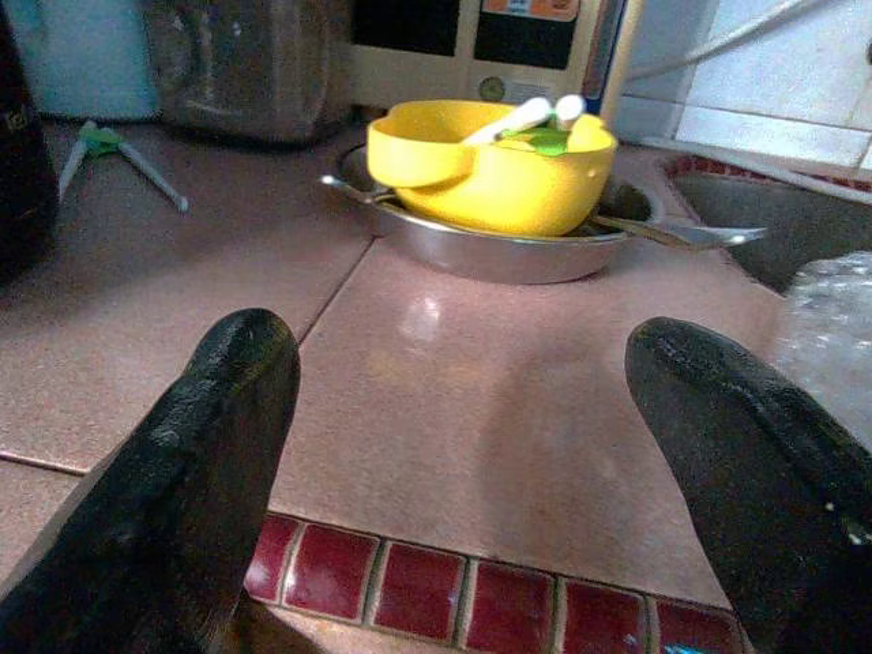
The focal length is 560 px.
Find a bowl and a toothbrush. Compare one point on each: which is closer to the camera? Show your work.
Bowl: pixel (480, 187), depth ≈ 22.3 cm
Toothbrush: pixel (534, 112), depth ≈ 27.7 cm
Compare the depths: 22.3 < 27.7
Closer to the camera: bowl
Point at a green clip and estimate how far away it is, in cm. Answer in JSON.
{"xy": [101, 142], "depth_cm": 32.9}
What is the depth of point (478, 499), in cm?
14.6
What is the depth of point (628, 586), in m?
0.129
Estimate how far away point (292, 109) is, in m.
0.356
